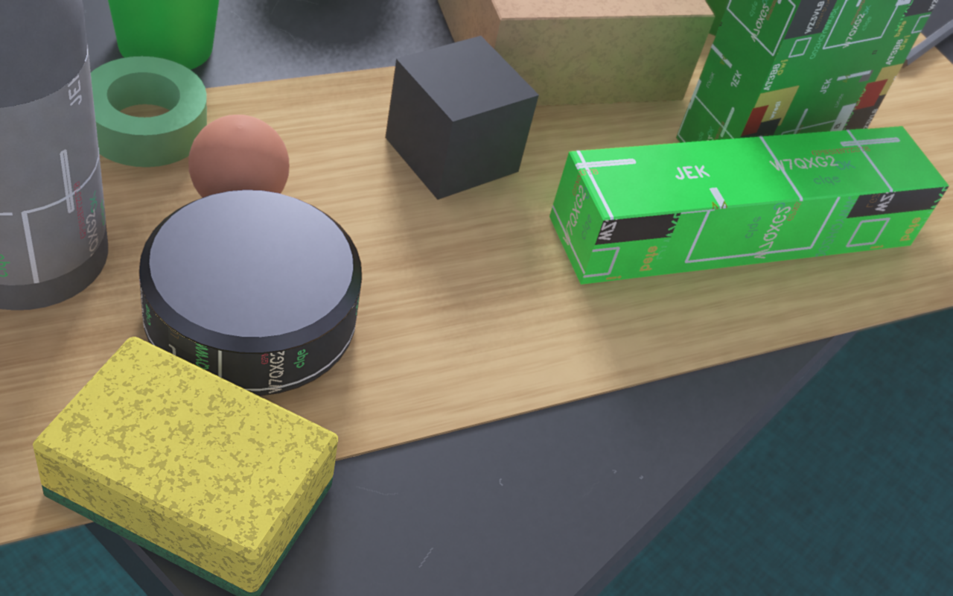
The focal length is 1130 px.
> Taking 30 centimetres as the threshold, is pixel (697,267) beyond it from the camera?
yes
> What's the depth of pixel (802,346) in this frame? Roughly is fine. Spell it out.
fifty-one centimetres
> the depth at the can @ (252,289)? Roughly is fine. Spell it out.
forty-three centimetres
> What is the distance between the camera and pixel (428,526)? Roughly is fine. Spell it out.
forty-one centimetres
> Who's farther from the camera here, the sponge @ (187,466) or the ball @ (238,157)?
the ball
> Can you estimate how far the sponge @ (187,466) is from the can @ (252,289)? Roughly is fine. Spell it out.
eight centimetres
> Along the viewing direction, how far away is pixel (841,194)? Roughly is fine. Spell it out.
fifty-one centimetres
